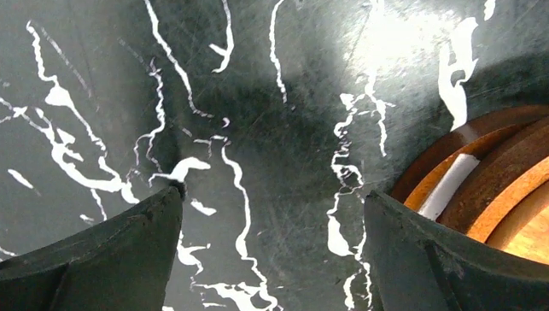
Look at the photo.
Question: In terms of depth, which comes first from the camera: the spot at pixel (471, 228) or the spot at pixel (399, 153)?
Answer: the spot at pixel (471, 228)

Question: In terms of depth, which comes first from the camera: the spot at pixel (318, 291) or the spot at pixel (364, 43)?
Answer: the spot at pixel (364, 43)

Question: In terms of depth, which comes first from the camera: the spot at pixel (150, 216) or the spot at pixel (121, 274)?
Answer: the spot at pixel (121, 274)

Question: How far does the spot at pixel (364, 43) sit from the spot at pixel (121, 274)?
Answer: approximately 10.3 cm

